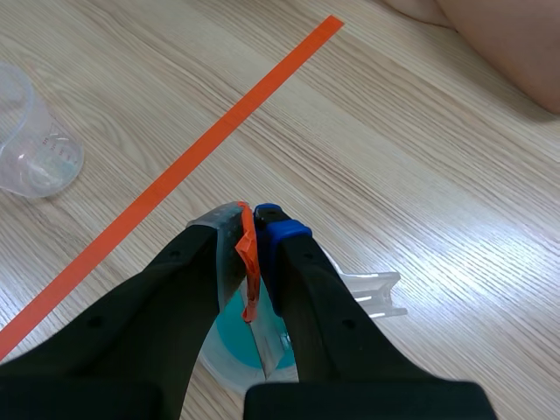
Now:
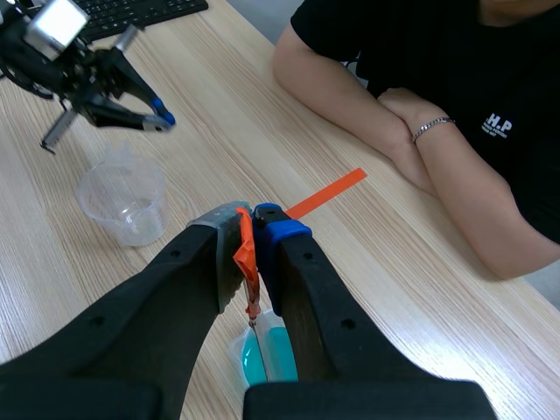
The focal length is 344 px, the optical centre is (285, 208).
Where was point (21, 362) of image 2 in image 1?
on the gripper
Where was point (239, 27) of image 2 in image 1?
out of view
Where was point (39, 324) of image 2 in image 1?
out of view
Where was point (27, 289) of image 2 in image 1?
out of view
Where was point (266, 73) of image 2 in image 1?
out of view
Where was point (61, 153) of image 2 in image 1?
out of view
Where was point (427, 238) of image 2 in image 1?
[445, 86]
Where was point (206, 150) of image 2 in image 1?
[115, 47]
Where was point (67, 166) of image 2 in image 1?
out of view
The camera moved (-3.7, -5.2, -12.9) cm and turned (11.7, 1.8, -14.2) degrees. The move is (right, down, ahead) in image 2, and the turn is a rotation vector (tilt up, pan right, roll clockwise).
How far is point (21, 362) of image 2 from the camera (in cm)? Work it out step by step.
Same point in image 1: it moves with the camera, so can't triangulate
Estimated depth ≈ 5.4 cm
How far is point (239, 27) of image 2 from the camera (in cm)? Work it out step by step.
Same point in image 1: out of view, so can't triangulate
Estimated depth ≈ 69.2 cm
